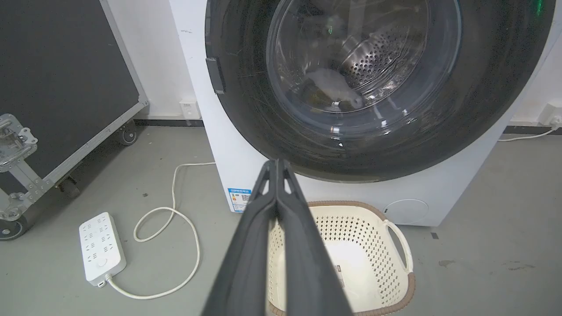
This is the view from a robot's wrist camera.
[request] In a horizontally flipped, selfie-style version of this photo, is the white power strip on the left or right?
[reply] Right
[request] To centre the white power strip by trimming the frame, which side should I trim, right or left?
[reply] Right
